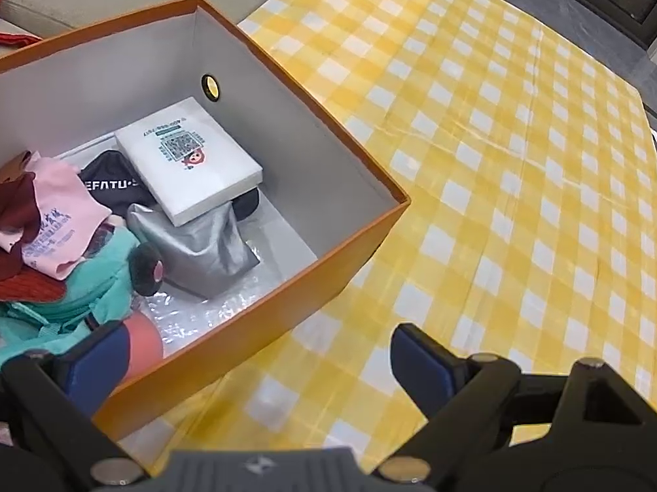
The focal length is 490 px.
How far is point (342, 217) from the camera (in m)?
0.320
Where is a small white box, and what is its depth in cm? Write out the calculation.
Position in the image: (191, 164)
Opposite edges: (146, 185), (226, 132)
Span in pixels = sqrt((226 - 146)^2 + (185 - 132)^2) = 96 px
Physical span: about 7.0 cm
Depth = focal length * physical span / span in pixels = 490 * 7.0 / 96 = 35.7 cm
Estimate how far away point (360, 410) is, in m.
0.308
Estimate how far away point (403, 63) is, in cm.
53.3
